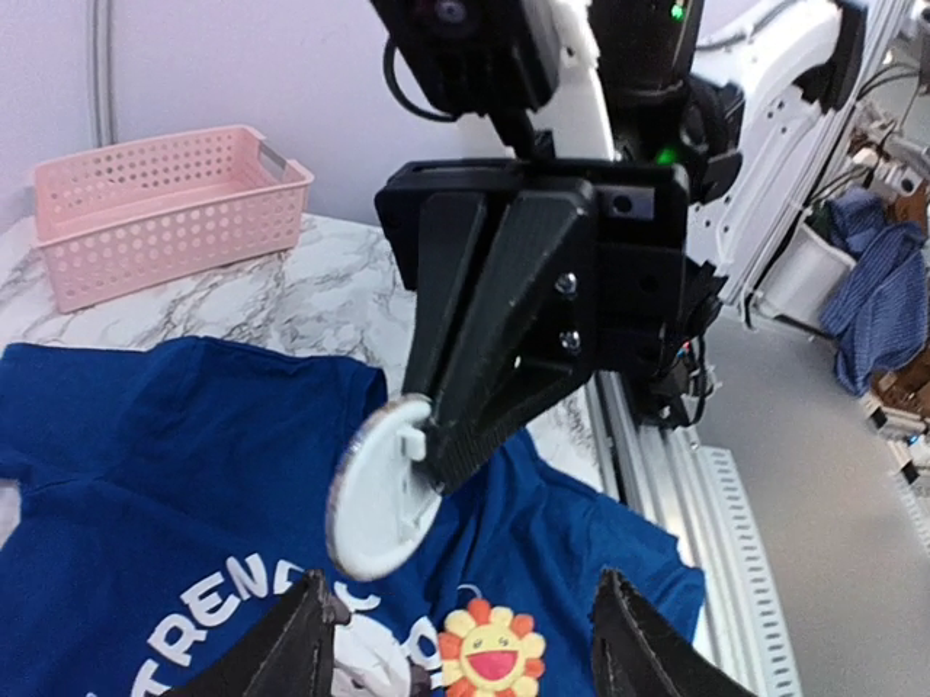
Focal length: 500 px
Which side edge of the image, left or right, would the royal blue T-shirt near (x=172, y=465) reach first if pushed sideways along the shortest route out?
left
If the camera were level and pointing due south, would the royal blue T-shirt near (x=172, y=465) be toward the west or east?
east
